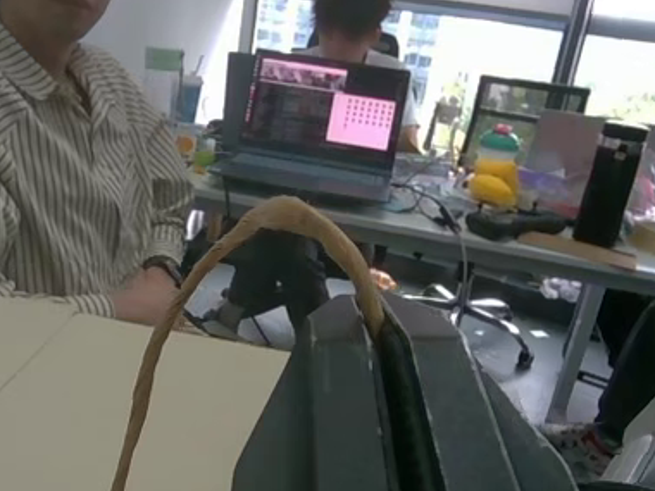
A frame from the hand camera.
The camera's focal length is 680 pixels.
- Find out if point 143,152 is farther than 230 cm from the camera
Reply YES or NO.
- NO
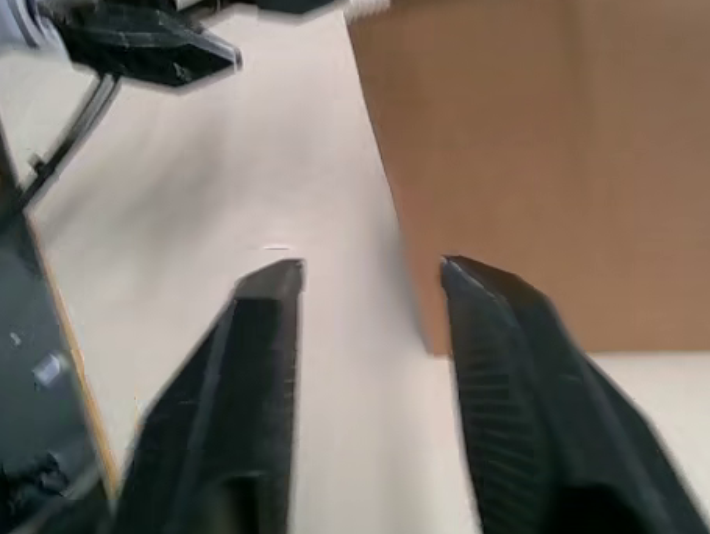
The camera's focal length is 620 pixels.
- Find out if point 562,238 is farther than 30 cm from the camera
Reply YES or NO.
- NO
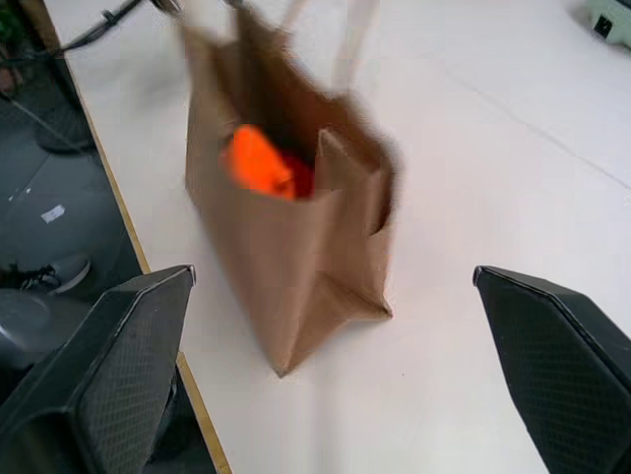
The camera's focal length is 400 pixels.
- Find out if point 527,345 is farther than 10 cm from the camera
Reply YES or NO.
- NO
